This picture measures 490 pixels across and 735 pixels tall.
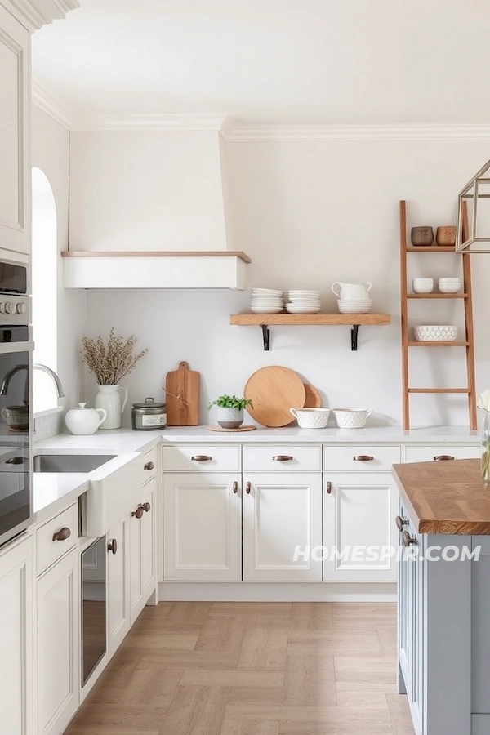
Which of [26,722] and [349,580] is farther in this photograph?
[349,580]

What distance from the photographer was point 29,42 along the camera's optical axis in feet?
7.89

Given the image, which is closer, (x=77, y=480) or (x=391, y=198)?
(x=77, y=480)

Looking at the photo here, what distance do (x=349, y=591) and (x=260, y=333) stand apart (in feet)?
5.03

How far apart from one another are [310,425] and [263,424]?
0.99 feet

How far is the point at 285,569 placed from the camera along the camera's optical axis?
4.36 m

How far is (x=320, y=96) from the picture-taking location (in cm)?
408

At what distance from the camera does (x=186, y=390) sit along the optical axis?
4.78 meters

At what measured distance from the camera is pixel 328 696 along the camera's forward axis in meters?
3.24

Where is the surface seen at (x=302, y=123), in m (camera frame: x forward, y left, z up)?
(4.63, -0.32, 1.37)

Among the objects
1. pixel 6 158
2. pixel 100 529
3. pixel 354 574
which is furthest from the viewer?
pixel 354 574

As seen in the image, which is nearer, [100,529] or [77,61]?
[100,529]

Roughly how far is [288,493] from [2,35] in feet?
9.16

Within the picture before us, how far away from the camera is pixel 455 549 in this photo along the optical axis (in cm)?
219

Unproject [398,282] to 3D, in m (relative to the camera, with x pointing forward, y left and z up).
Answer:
(4.75, -0.89, 0.49)

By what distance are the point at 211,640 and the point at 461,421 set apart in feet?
6.30

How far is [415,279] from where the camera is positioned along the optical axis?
15.0 ft

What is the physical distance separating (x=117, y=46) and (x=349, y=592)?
2.95 m

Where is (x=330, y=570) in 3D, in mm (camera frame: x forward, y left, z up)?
(4355, -452, -1076)

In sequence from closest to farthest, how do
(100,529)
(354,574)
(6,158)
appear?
(6,158) < (100,529) < (354,574)

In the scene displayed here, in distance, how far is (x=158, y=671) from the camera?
3480 millimetres

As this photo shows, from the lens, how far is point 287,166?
4742mm

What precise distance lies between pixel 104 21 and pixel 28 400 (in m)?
1.61
